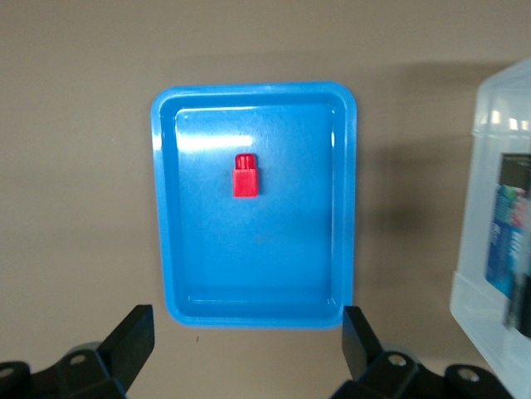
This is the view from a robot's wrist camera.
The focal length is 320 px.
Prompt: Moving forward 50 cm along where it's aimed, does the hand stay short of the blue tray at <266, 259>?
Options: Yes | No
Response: No

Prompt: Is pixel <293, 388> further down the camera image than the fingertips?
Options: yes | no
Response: yes

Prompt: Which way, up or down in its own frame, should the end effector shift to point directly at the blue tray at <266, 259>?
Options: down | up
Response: down

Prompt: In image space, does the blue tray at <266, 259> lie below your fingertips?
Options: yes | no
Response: no

